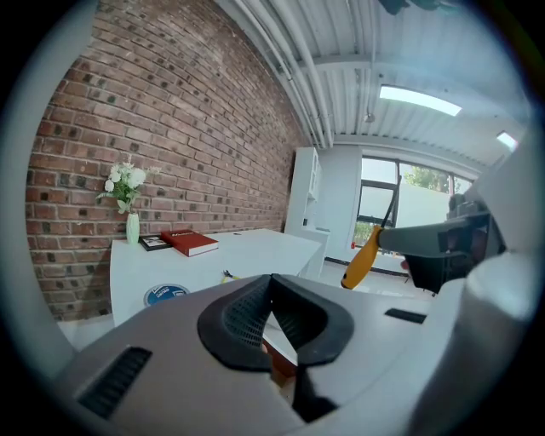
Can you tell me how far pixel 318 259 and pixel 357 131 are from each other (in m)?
2.749

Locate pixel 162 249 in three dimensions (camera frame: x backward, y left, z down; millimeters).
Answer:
(-415, 436, 137)

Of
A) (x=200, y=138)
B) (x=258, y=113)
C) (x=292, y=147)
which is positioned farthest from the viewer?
(x=292, y=147)

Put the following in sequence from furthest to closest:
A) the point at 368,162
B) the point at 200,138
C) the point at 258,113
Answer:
the point at 368,162 > the point at 258,113 > the point at 200,138

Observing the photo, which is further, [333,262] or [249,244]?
[333,262]

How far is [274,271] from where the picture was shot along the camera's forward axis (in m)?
0.462

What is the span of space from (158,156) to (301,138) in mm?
2110

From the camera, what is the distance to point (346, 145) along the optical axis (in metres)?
2.473

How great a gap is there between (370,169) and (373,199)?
2.378 feet

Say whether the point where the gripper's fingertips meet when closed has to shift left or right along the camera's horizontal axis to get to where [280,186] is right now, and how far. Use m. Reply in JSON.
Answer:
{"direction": "right", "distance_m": 0.112}

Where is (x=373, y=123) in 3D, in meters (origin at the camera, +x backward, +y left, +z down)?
(-1.778, -1.992, -1.777)

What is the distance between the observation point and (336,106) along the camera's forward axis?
1643mm

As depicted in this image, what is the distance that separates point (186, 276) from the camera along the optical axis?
1.014 ft

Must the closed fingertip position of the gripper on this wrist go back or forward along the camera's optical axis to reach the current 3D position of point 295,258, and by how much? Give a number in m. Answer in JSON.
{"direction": "forward", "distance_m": 0.520}

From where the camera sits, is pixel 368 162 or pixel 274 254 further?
pixel 368 162

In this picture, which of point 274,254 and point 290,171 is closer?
point 274,254

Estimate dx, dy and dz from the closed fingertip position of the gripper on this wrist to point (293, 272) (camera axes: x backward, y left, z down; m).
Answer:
(-0.367, -0.080, 0.172)

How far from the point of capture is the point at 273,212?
5.056 feet

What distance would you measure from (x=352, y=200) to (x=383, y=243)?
9.304ft

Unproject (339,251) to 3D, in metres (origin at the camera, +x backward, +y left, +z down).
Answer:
(-2.511, -1.469, 0.789)

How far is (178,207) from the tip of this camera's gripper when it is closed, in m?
0.693

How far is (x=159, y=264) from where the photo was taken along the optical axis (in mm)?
318

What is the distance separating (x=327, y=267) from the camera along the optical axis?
222.6cm

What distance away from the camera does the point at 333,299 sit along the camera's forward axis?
6.5 centimetres

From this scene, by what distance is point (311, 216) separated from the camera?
225.1 centimetres

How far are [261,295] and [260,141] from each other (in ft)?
4.024

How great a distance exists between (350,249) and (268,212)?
212.3 centimetres
